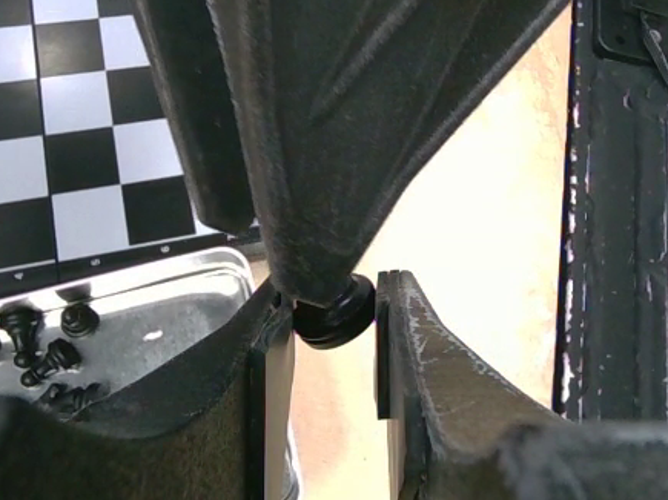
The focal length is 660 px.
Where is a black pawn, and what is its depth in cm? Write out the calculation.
Pixel: (62, 359)
Edges: (23, 373), (75, 349)
Span in the image = √((75 − 23)² + (373 − 349)²) = 57 px
Real span ≈ 2.4 cm
Depth = focal length × real span ÷ span in the image = 660 × 2.4 ÷ 57 = 27.8 cm
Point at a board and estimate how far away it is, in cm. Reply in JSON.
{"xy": [20, 149], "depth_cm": 31.7}
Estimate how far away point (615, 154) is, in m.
0.399
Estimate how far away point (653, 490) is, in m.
0.032
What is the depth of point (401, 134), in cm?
11.7
